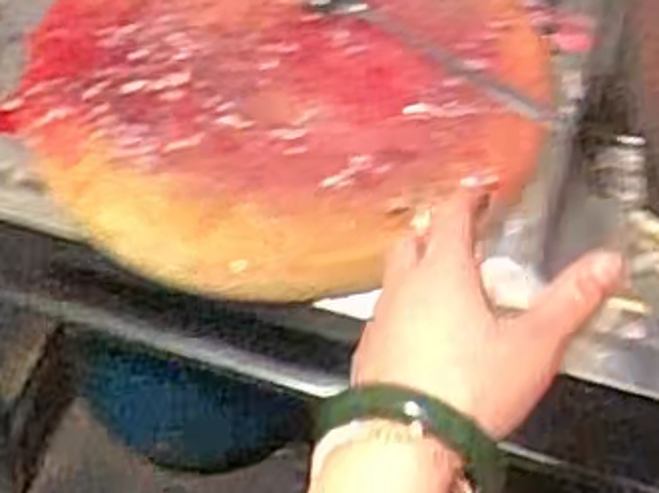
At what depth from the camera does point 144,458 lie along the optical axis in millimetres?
1561

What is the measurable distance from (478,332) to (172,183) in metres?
0.435

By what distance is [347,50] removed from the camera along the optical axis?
96.2 centimetres

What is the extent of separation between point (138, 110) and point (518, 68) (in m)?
0.303

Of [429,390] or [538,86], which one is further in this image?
[538,86]

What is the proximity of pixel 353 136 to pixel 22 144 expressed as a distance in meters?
0.256

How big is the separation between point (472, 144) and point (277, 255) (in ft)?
0.589

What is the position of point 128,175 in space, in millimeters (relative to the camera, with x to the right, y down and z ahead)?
(-147, -52, 858)

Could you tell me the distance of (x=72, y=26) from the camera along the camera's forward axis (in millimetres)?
970

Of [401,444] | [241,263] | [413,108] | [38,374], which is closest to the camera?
[401,444]

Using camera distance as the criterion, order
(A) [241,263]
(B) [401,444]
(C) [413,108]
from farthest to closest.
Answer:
(C) [413,108]
(A) [241,263]
(B) [401,444]

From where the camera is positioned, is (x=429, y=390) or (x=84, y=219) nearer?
(x=429, y=390)

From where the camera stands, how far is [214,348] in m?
1.117

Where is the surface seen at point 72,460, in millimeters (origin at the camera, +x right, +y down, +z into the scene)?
(-335, 279, 1537)

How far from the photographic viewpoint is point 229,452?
157.1cm

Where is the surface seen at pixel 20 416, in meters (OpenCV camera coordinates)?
(-0.398, 0.220, 1.515)

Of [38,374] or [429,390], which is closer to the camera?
[429,390]

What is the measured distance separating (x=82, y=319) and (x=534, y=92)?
488mm

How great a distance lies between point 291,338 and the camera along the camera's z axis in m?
1.102

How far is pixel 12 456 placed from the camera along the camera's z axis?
1516mm

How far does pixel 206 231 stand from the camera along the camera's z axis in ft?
2.705

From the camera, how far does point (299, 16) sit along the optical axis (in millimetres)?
979

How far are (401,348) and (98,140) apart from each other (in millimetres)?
488
